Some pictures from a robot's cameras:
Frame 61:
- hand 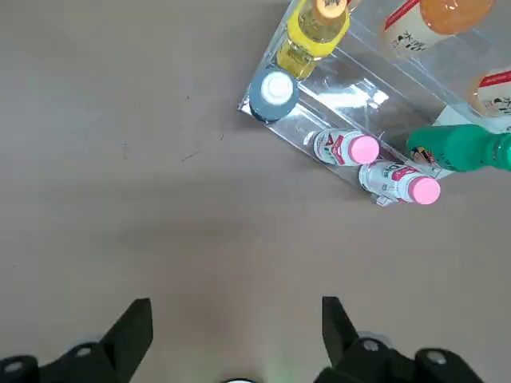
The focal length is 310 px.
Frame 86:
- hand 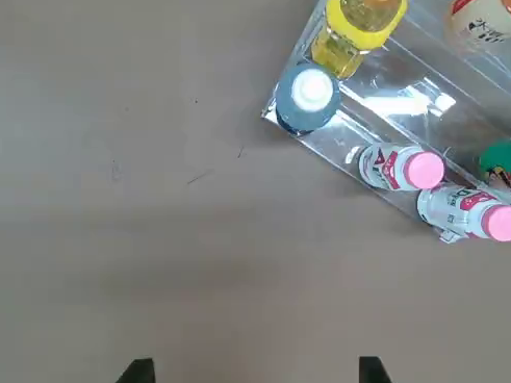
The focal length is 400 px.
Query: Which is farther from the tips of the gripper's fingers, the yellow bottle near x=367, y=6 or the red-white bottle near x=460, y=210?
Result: red-white bottle
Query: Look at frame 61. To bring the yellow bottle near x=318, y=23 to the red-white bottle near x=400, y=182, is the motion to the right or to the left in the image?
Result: right
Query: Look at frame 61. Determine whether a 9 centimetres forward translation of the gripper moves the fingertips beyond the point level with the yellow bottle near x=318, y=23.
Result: no
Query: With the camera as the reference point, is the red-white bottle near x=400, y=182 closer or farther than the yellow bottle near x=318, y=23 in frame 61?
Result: farther
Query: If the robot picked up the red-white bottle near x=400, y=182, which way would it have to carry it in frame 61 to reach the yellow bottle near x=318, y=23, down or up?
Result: up
